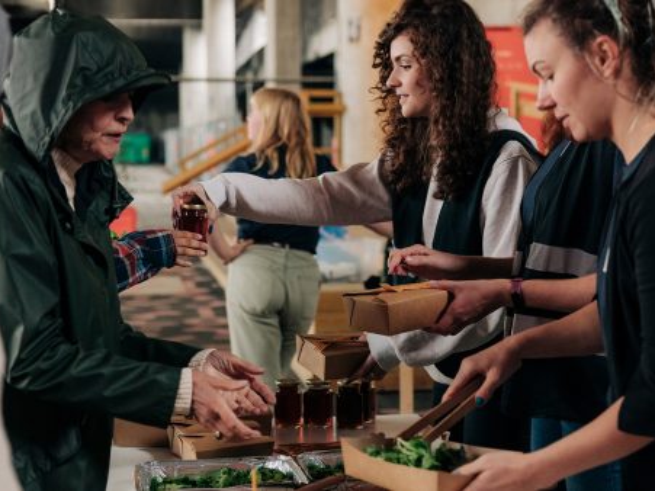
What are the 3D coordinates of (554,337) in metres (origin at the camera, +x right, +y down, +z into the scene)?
(0.45, 0.18, 2.30)

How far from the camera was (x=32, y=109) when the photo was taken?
2.10 metres

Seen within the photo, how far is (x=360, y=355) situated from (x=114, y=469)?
680mm

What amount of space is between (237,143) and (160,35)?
1556mm

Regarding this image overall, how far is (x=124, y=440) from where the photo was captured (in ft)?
9.81

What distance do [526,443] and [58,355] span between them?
134 centimetres

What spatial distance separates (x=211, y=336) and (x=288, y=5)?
20.7ft

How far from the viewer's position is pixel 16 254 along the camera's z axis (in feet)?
6.40

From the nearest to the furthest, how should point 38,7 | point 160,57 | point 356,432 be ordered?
point 356,432
point 38,7
point 160,57

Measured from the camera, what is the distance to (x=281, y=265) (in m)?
5.58

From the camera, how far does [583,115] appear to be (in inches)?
70.4

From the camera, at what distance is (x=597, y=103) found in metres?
1.77

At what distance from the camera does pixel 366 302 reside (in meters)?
2.39

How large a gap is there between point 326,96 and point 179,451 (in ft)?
33.4

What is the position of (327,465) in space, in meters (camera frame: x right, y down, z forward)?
(0.00, 0.49, 2.55)

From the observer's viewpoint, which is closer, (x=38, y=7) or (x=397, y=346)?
(x=397, y=346)

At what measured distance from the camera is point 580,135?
182 centimetres

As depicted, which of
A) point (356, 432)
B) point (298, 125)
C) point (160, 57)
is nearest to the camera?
point (356, 432)

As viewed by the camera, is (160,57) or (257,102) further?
(160,57)

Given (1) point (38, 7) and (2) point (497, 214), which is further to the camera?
(1) point (38, 7)

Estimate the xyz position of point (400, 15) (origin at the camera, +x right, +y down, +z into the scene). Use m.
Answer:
(0.19, -0.59, 2.92)

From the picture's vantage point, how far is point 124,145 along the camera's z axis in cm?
1464

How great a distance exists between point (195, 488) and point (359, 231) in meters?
6.10
